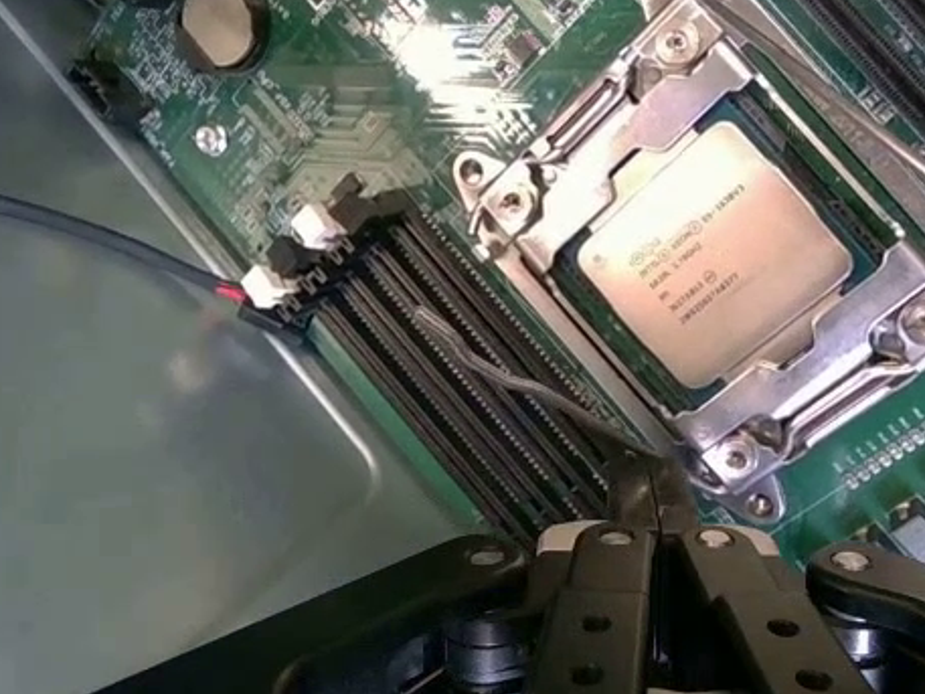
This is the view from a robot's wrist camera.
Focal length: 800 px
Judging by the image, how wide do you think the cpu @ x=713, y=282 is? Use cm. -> 4.3 cm
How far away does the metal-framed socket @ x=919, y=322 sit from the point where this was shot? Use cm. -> 14.7 cm
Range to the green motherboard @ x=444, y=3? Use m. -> 0.169 m
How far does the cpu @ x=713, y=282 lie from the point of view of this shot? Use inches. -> 6.1 in
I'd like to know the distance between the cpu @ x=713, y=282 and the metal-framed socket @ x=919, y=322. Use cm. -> 3.9 cm
